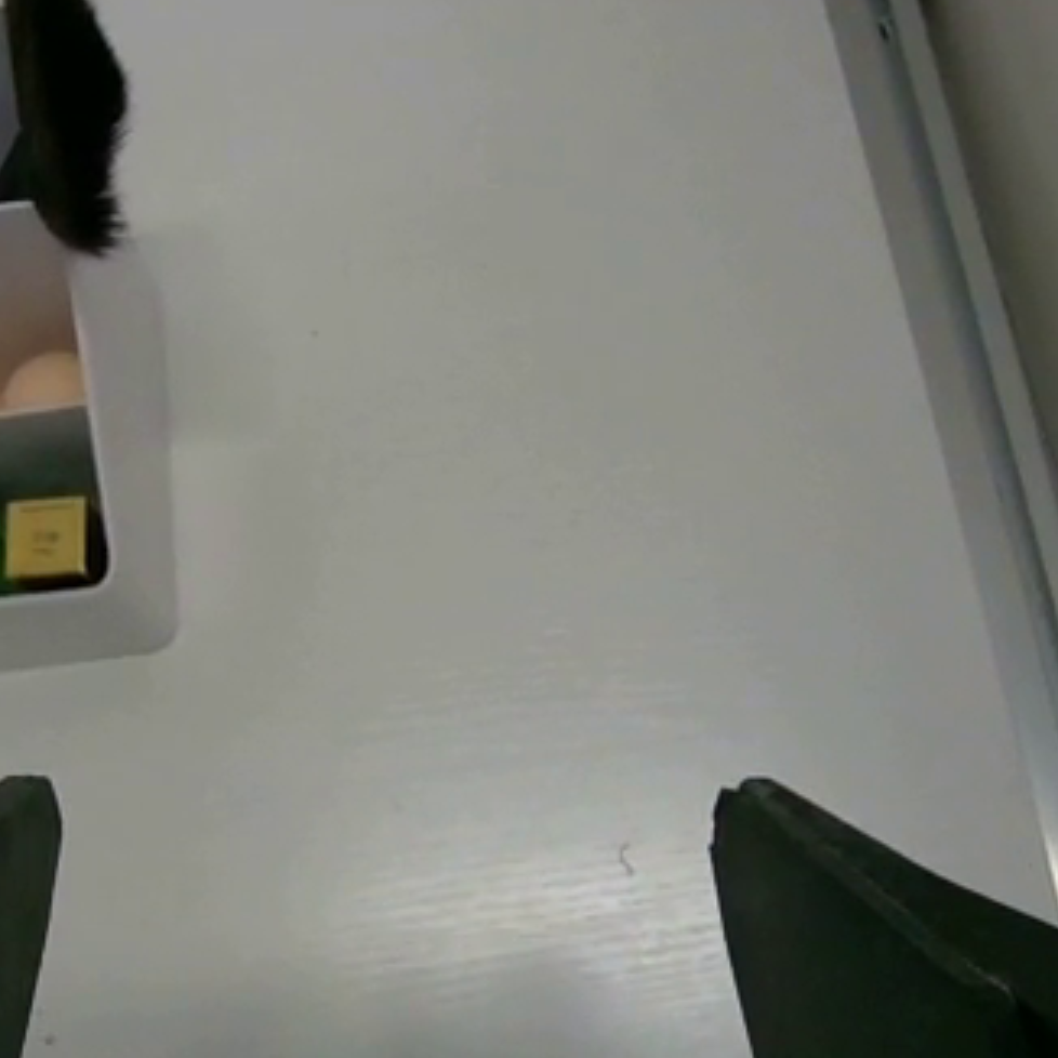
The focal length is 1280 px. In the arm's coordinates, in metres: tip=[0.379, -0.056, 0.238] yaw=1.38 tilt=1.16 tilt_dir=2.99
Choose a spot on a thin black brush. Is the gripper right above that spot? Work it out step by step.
Thin black brush: at (69, 76)
Going straight down, the gripper lands at: (475, 937)
Gap right in the picture ~ -0.085 m
Gap up in the picture ~ 0.191 m
Picture right, in the arm's axes = (cos(yaw), sin(yaw)) = (cos(1.38), sin(1.38)) = (0.190, 0.982)
Picture up, in the arm's axes = (-sin(yaw), cos(yaw)) = (-0.982, 0.190)
Move = gap right * picture right + gap up * picture up = -0.085 * (0.190, 0.982) + 0.191 * (-0.982, 0.190) = (-0.204, -0.047) m
New position = tip + move = (0.379, -0.056) + (-0.204, -0.047) = (0.175, -0.103) m
Distance to move = sqrt((-0.204)**2 + (-0.047)**2) = 0.209 m
Lined up (within 0.02 m)? 0.209 >= 0.02, so no
